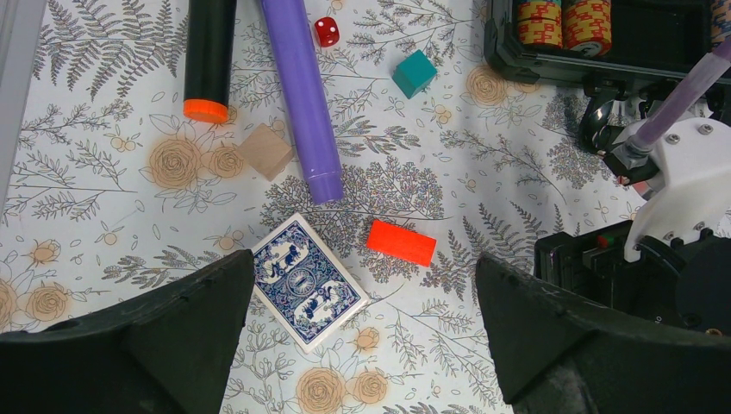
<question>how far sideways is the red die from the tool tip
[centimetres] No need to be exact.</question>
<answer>Left: 3 cm</answer>
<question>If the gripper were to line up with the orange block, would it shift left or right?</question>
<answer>Right</answer>
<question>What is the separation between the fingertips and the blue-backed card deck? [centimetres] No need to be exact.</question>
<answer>15 cm</answer>
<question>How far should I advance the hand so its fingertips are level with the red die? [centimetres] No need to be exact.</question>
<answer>23 cm</answer>
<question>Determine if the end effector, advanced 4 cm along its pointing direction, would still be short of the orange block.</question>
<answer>Yep</answer>
